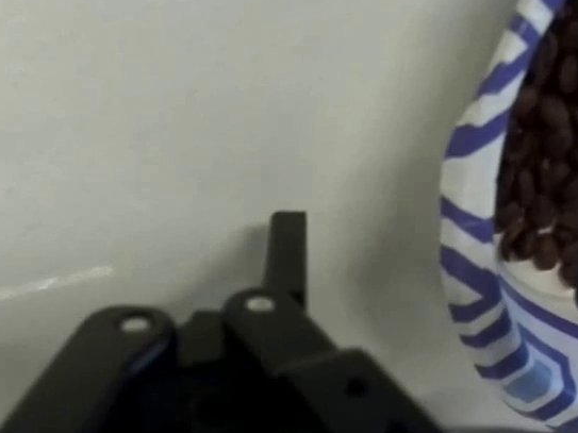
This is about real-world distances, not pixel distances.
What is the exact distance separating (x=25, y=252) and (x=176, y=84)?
4.7 cm

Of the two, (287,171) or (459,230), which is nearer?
(459,230)

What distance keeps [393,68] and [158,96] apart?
0.06 metres

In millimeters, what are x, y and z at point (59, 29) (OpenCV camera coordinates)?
(-44, -36, 148)

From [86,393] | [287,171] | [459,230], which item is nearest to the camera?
[86,393]

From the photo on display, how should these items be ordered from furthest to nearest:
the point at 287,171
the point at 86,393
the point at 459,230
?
the point at 287,171, the point at 459,230, the point at 86,393

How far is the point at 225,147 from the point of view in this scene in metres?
0.17

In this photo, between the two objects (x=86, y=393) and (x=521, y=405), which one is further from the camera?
(x=521, y=405)

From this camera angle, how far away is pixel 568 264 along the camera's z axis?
21.4cm

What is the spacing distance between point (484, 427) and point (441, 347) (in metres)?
0.04

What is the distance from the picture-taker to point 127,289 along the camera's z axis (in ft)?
0.57

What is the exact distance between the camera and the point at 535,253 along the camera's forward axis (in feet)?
0.69

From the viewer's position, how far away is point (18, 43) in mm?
147

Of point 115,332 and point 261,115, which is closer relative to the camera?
point 115,332

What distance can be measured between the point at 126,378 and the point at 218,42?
81 millimetres

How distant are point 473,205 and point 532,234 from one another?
6.0 centimetres

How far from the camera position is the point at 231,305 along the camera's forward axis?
12.3cm

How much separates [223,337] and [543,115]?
10.5 cm

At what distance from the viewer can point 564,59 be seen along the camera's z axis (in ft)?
0.60

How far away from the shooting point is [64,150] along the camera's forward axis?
0.517 feet

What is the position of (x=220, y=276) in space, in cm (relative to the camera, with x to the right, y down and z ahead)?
(-1.6, 1.4, 18.1)

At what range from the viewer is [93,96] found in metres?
0.16

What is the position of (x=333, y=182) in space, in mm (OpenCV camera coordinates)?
(11, -8, 184)
